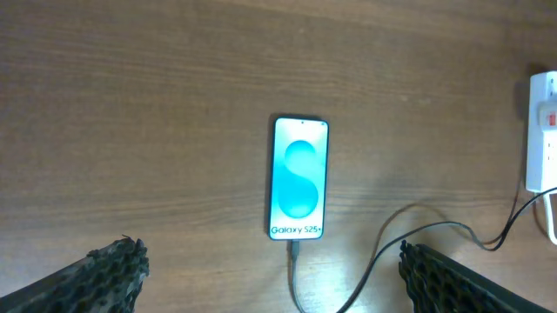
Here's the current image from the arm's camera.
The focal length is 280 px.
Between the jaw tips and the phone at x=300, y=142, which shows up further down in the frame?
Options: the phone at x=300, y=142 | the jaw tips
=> the jaw tips
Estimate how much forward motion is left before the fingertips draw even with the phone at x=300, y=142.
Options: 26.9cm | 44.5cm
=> 26.9cm
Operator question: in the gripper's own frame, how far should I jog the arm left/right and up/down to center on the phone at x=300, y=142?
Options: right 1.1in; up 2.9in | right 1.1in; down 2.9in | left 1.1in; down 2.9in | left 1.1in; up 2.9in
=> right 1.1in; down 2.9in
